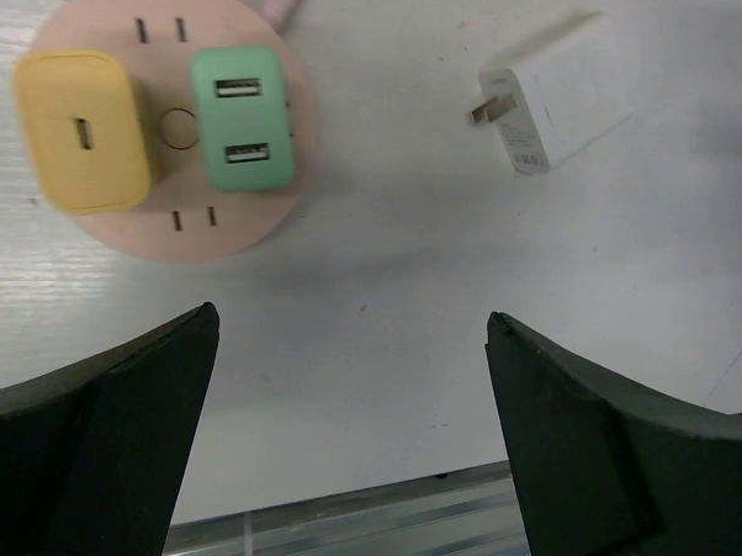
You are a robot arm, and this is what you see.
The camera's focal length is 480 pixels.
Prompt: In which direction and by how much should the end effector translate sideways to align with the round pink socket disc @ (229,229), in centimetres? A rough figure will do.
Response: The lateral move that lines the hand up with the round pink socket disc @ (229,229) is 5 centimetres to the left.

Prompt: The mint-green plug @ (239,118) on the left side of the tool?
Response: yes

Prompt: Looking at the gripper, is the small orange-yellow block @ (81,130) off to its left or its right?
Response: To grasp the small orange-yellow block @ (81,130), the jaws have to slide left.

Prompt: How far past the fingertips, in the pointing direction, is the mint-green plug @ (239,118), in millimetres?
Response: Only counting the approach direction, the mint-green plug @ (239,118) is forward of the fingertip plane by 36 millimetres.

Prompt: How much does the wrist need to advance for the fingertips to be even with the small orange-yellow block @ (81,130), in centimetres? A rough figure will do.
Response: The forward distance from the fingertips along the tool axis to the small orange-yellow block @ (81,130) is 3 centimetres.

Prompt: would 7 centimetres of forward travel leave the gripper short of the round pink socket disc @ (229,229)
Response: no

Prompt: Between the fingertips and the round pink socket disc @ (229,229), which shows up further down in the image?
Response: In the image, the fingertips appear further down.

